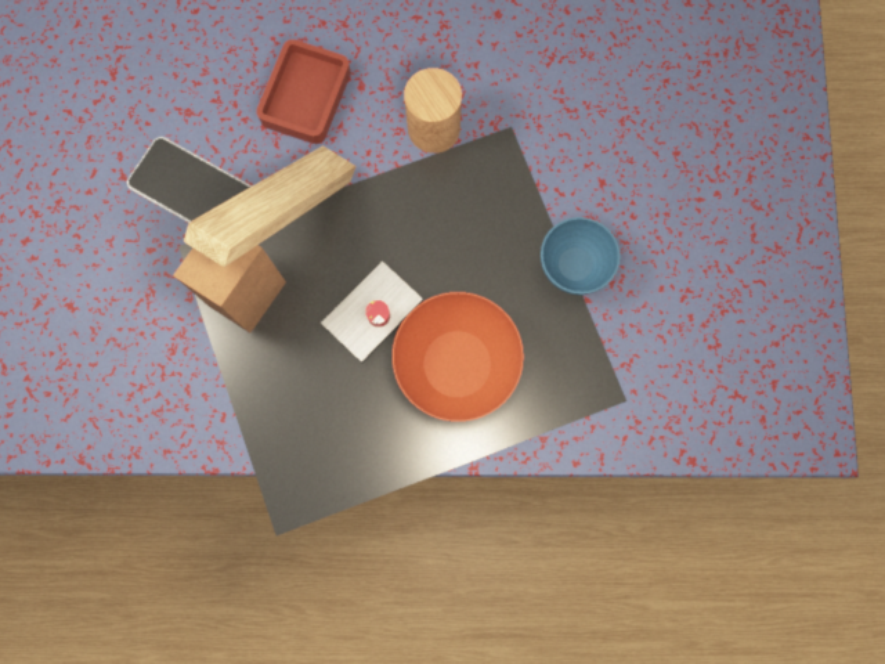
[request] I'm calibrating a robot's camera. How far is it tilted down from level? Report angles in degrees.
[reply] 79
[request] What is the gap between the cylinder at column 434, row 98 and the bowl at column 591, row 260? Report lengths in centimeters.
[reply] 15.3
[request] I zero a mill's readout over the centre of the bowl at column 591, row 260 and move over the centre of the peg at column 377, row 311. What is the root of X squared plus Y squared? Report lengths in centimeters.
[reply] 22.4
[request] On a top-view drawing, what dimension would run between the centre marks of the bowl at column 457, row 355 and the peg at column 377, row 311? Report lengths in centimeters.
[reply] 9.9
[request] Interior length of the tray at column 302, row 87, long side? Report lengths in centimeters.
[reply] 9.0
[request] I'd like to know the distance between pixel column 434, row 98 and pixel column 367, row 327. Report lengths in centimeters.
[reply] 25.2
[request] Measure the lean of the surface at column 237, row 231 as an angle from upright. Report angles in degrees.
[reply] 45
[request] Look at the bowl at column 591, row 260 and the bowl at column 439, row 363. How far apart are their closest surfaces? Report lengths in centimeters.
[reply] 6.4
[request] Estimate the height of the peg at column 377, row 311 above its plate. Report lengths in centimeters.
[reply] 2.3
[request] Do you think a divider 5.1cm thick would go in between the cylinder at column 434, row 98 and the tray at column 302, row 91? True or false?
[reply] true
